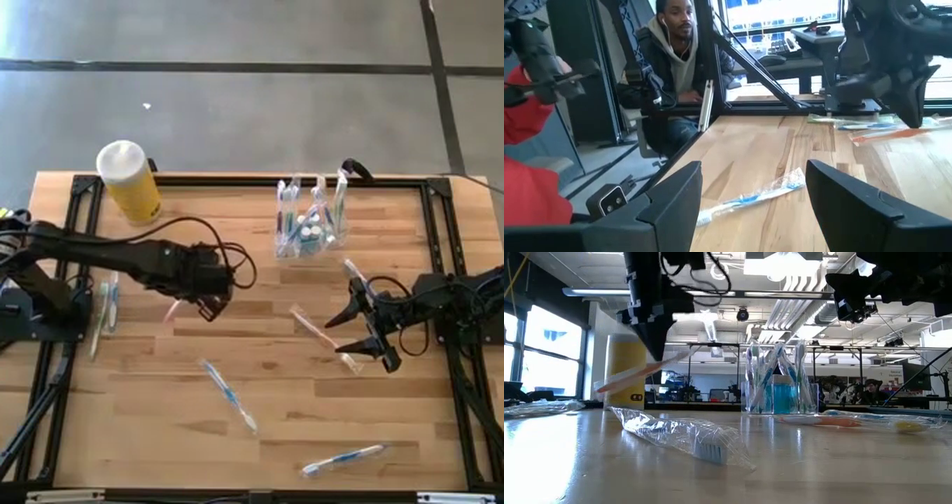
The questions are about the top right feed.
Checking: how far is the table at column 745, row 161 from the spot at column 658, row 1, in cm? ~103.7 cm
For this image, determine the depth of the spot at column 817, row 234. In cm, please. It's about 31.1 cm away.
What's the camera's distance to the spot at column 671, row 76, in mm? About 1300 mm from the camera.
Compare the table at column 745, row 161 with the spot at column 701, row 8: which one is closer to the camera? The closer one is the table at column 745, row 161.
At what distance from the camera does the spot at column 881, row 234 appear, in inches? 2.4 in.
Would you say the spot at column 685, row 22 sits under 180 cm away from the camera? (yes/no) Yes
